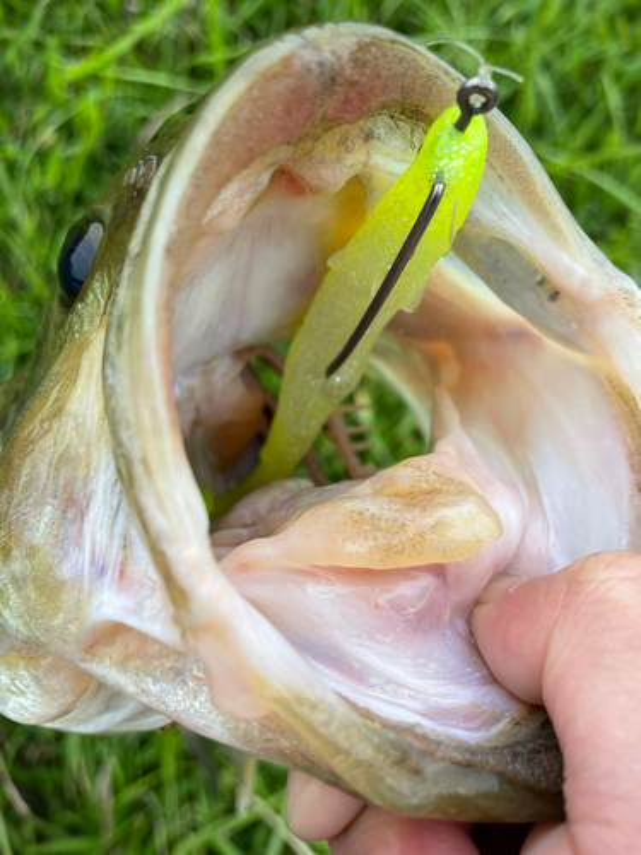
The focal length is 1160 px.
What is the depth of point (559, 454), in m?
0.244
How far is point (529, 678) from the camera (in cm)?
21.2
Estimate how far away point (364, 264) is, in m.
0.217
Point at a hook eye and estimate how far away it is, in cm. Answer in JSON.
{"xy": [476, 100], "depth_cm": 19.6}
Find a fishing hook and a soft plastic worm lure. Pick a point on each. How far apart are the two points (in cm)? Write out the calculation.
Fishing hook: pixel (469, 108), depth ≈ 19.1 cm
Soft plastic worm lure: pixel (375, 283), depth ≈ 21.8 cm
Gap across the image ≈ 2.9 cm
Depth gap = 21.8 - 19.1 = 2.7 cm
Total distance = √(gap across the image² + depth gap²) = √(2.9² + 2.7²) = 4.0 cm
